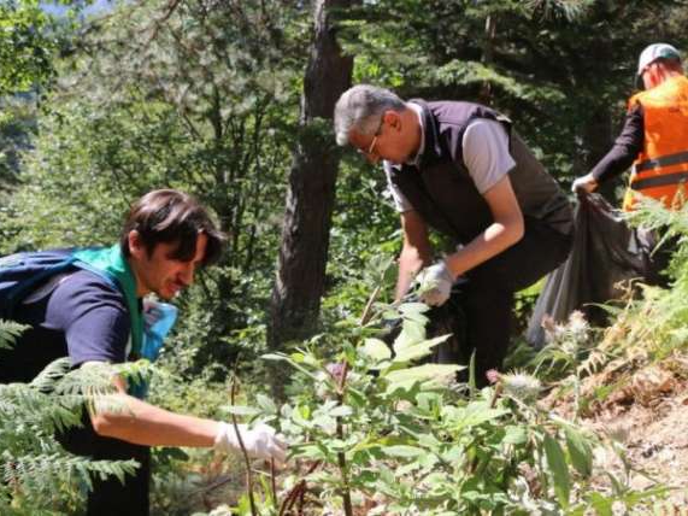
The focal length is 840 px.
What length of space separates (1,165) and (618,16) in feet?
25.9

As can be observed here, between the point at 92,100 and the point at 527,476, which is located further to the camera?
the point at 92,100

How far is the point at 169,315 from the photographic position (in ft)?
10.2

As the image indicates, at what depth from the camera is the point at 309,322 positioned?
898 cm

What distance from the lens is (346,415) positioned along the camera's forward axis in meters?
1.75

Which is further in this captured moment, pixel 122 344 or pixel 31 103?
pixel 31 103

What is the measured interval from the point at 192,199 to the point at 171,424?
81cm

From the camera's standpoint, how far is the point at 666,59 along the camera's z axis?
516 cm

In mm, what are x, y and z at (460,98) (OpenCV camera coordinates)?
(1039, -1419, 7438)

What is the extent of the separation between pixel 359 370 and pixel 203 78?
10160 millimetres

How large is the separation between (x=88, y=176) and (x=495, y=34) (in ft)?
39.3

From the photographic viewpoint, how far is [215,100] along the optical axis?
13.7 metres

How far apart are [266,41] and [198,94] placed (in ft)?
4.85

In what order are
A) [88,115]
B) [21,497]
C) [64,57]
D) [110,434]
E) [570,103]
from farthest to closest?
[88,115] > [64,57] > [570,103] > [110,434] > [21,497]

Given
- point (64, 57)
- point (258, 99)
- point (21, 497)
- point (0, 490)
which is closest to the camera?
point (0, 490)

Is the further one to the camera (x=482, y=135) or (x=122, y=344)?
(x=482, y=135)

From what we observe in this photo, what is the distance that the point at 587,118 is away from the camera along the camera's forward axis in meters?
7.35

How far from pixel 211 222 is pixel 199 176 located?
45.1ft

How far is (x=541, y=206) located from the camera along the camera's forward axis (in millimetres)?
3665

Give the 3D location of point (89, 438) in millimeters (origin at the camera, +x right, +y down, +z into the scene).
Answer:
(-851, 603, 2790)

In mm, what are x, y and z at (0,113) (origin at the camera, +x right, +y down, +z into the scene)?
(-6519, -2733, 15816)

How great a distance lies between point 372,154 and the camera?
11.1 feet

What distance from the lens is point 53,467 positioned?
4.68ft
